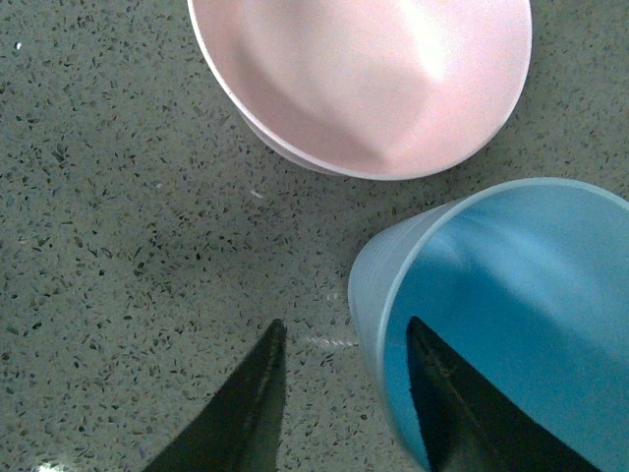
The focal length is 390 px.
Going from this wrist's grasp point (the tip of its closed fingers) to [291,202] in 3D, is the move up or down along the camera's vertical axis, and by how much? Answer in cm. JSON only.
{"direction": "up", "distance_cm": 3.8}

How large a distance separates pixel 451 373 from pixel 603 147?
19.1cm

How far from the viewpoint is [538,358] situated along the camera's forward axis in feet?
0.404

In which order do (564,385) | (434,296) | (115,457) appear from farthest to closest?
(434,296) > (115,457) > (564,385)

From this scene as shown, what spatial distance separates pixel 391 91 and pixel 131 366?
0.150 m

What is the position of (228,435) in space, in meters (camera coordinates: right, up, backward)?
(-0.014, -0.031, -0.062)

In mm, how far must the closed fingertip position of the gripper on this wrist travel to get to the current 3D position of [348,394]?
71

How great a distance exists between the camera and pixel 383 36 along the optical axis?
0.565ft

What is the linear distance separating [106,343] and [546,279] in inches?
6.00

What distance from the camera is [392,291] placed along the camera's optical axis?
0.082 metres

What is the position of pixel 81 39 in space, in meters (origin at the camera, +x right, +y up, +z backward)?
(-0.088, 0.076, -0.146)

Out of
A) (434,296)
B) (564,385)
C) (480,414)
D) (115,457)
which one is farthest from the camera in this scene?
(434,296)

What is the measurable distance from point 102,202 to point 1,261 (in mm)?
38

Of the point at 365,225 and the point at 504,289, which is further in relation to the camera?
the point at 365,225

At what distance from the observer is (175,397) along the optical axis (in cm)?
14.3

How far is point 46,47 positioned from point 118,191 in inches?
2.32

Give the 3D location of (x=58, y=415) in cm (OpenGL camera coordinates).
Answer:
(-8.9, -6.0, -13.4)

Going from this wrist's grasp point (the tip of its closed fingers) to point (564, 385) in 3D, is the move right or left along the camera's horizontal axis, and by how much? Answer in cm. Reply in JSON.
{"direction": "right", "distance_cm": 6.4}

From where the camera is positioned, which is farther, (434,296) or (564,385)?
(434,296)

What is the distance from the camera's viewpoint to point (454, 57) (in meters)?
0.160

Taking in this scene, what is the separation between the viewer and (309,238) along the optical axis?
0.160m

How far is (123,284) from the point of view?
142mm

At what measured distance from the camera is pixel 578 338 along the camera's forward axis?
0.114 metres

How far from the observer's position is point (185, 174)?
15.1 cm

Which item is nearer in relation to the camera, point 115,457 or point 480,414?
point 480,414

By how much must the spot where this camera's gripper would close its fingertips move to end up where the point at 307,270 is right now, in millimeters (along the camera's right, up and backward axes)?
(-11, 10, -59)

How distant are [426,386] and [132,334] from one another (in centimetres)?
10.7
